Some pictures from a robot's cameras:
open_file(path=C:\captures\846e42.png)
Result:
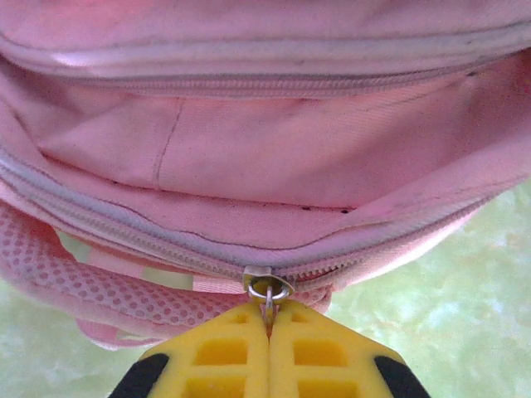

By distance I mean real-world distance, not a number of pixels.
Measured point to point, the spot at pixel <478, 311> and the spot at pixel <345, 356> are 17 cm apart.
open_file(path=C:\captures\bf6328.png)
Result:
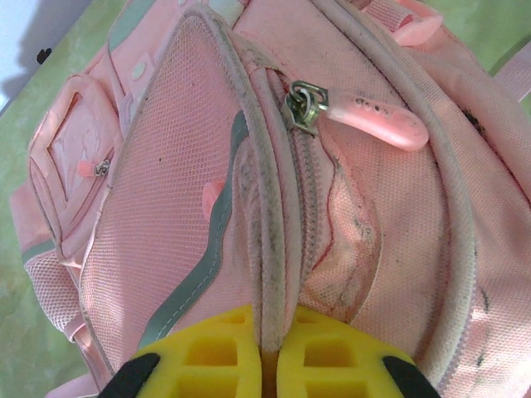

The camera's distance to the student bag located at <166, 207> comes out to 12 cm.
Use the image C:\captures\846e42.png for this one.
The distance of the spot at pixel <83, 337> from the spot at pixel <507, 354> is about 24 cm.
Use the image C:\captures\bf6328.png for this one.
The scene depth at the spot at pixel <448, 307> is 8 cm.
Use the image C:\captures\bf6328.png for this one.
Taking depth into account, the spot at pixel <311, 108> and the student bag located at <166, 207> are 7 cm apart.
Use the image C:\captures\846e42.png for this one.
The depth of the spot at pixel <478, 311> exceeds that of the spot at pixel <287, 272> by 11 cm.
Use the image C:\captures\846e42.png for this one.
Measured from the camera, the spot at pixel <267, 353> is 6 cm away.
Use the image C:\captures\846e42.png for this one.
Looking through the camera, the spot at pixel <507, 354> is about 19 cm away.
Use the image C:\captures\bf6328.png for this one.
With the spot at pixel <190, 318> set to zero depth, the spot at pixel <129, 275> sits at 3 cm.
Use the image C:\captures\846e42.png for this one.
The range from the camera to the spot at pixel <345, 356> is 6 cm.
